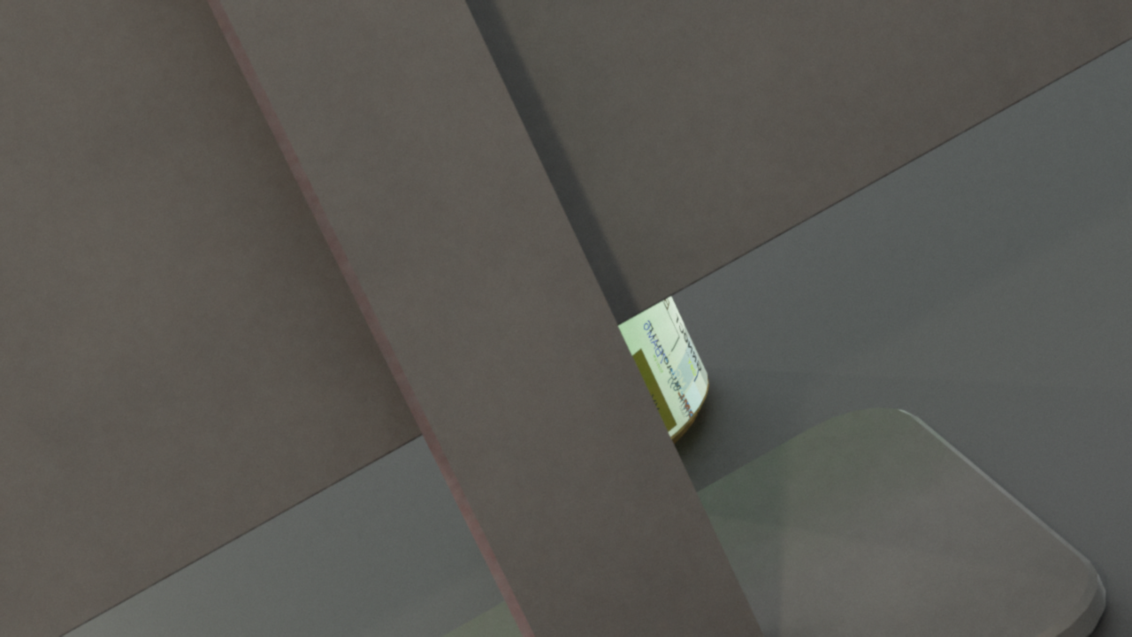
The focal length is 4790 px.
point (x=1130, y=226) range from camera	1.44 m.
which farther point (x=889, y=551) vs point (x=680, y=301)	Point (x=680, y=301).
estimated depth of point (x=520, y=596)	1.25 m.
point (x=311, y=166) vs point (x=400, y=453) farther	Point (x=400, y=453).
depth to point (x=346, y=27)	1.18 m.
